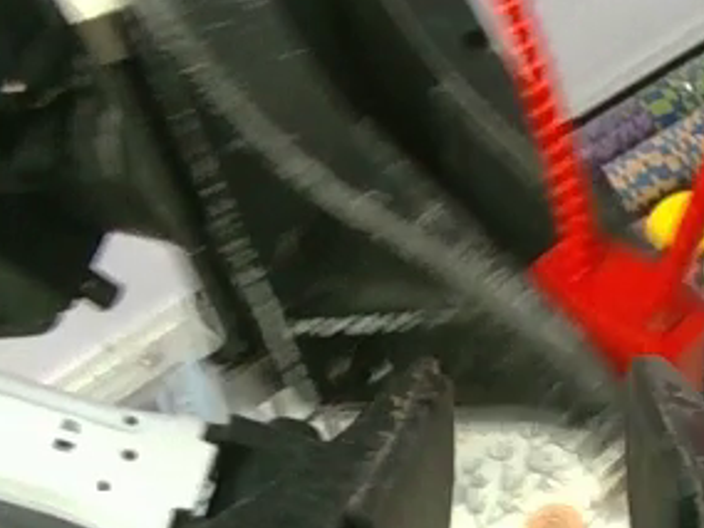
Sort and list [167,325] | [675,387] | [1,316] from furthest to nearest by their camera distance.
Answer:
[167,325], [1,316], [675,387]

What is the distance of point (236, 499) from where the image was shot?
53.5 centimetres

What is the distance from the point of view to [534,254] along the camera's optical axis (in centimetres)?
21.7

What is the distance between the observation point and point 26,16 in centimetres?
27.5

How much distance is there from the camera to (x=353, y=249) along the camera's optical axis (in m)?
0.216

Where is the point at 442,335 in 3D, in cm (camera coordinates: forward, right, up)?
(20.8, 1.8, -1.4)

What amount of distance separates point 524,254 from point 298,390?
0.057 m

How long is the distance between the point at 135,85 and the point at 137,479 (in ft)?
1.124

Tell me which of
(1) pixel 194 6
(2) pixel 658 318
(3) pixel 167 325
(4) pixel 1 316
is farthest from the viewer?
(3) pixel 167 325

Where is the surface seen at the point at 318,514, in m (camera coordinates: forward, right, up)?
(0.091, -0.002, -0.021)

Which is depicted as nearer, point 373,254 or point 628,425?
point 628,425

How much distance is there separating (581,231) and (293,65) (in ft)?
0.207

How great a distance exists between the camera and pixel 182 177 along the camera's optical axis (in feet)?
0.751

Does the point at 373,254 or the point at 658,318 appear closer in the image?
the point at 658,318

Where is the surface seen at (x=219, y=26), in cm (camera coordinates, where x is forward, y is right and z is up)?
(20.4, -2.4, 4.4)

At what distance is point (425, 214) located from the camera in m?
0.199

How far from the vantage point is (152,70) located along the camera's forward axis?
0.218m

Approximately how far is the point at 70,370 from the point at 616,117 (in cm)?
46.8

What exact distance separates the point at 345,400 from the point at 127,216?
8.9 centimetres

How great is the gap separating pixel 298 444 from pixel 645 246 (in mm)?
375

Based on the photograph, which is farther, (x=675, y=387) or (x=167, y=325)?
(x=167, y=325)

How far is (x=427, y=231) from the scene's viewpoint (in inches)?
7.74

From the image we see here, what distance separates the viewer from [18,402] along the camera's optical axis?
0.533 m
